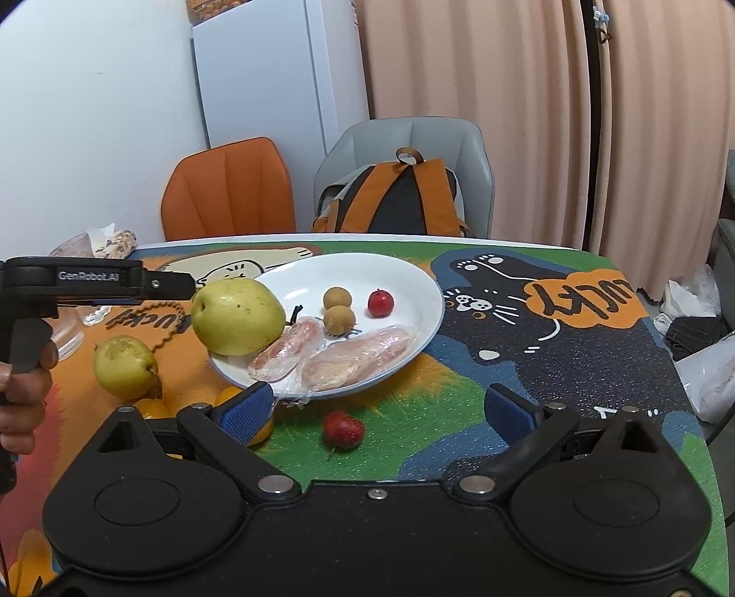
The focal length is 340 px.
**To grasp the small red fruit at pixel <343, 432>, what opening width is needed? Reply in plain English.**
That'd be about 2.7cm.

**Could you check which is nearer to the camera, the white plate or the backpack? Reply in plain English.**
The white plate, it seems.

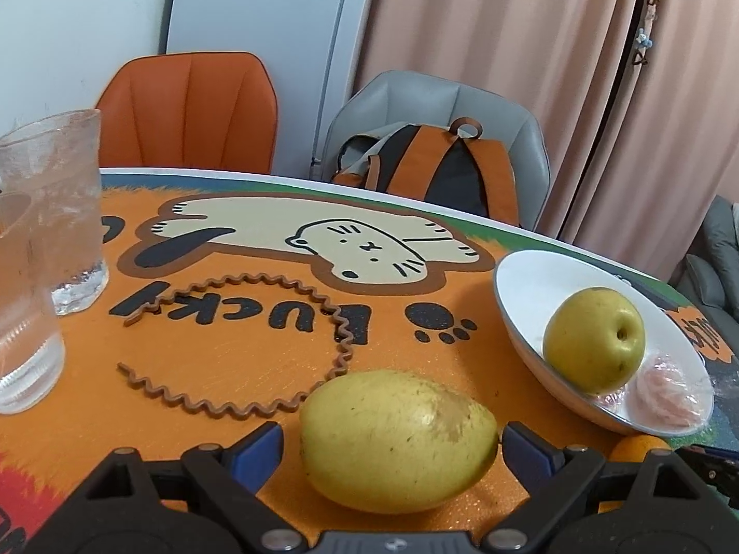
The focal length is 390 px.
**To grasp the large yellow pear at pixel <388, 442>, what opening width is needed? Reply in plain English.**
That'd be about 5.3cm.

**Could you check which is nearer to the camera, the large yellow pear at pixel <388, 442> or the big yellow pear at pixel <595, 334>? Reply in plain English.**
The large yellow pear, it seems.

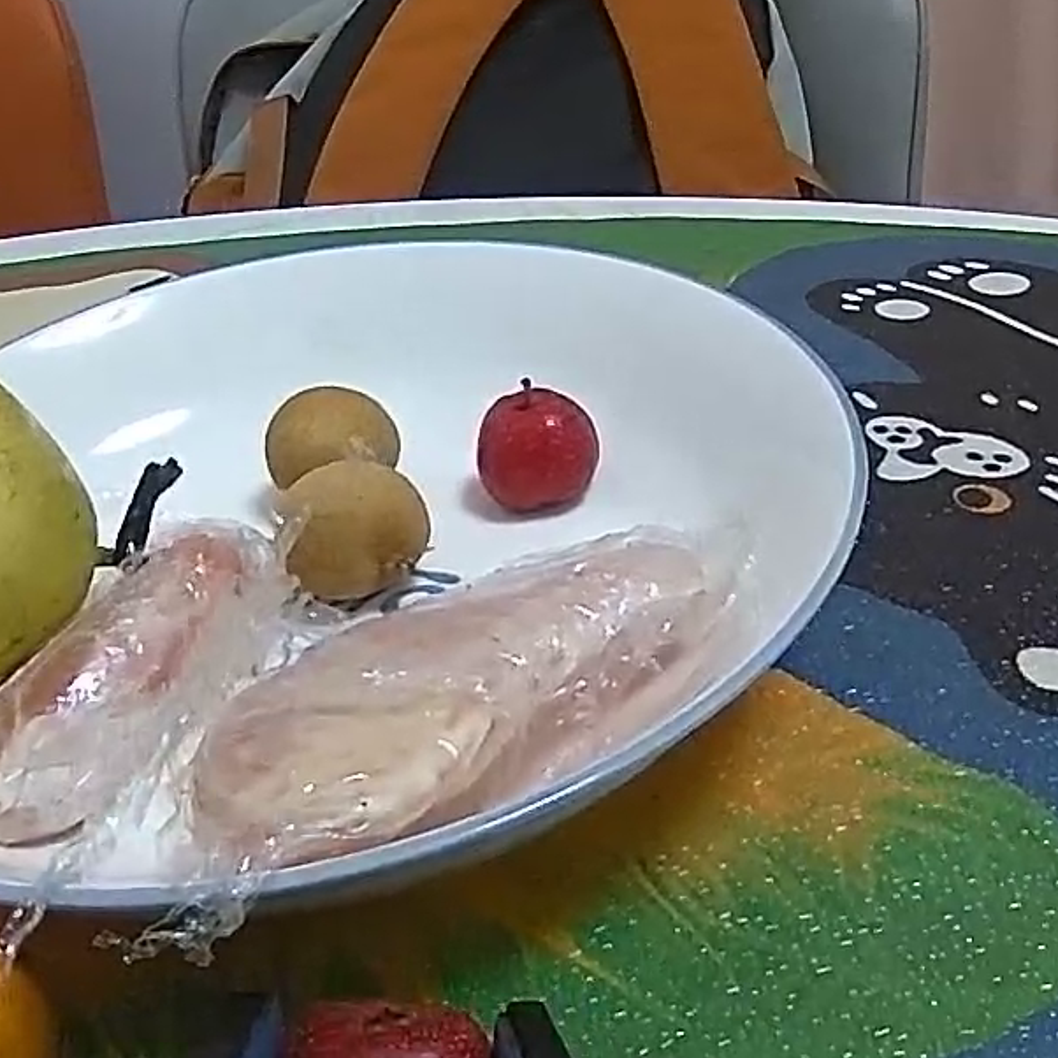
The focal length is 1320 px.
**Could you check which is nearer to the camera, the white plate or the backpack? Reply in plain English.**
The white plate, it seems.

